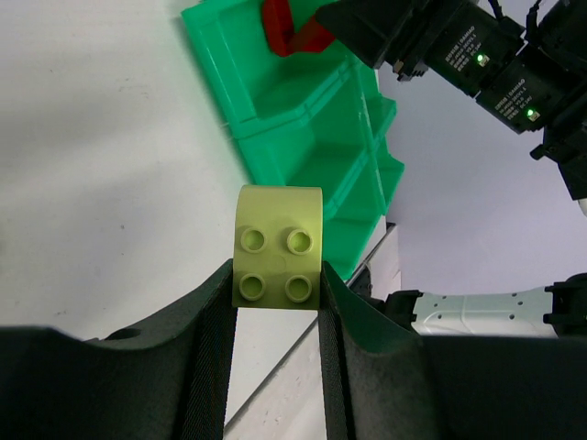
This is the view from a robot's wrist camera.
| distant one of the spot at (518, 187), the spot at (153, 285) | The spot at (518, 187). |
| less depth (the spot at (481, 231) vs the tray located at (303, 137)) | The tray located at (303, 137). |
| the spot at (529, 44) range from camera | 269 mm. |
| the spot at (548, 116) camera range | 276 mm. |
| depth reading for the spot at (120, 298) | 299 mm. |
